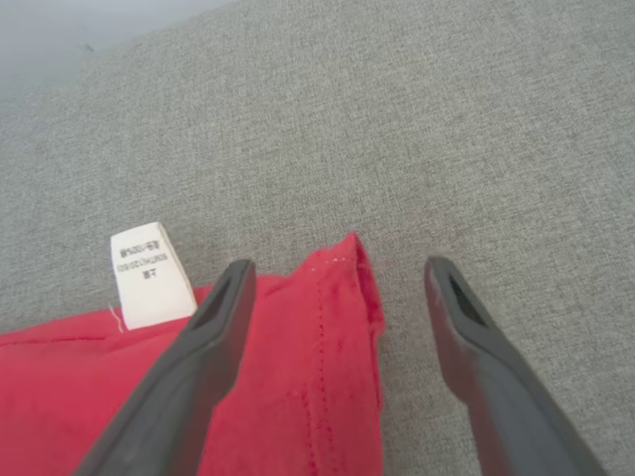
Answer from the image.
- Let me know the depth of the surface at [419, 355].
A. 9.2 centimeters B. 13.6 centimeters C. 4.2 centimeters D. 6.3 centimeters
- B.
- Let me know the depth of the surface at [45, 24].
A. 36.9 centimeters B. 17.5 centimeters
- A.
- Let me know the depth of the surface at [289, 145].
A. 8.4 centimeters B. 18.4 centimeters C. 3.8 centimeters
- B.
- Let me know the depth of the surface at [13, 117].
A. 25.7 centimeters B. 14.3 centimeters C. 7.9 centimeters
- A.
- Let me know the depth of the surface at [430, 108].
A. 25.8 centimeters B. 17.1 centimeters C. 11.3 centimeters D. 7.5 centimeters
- B.
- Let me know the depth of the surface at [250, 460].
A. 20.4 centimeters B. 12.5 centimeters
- B.
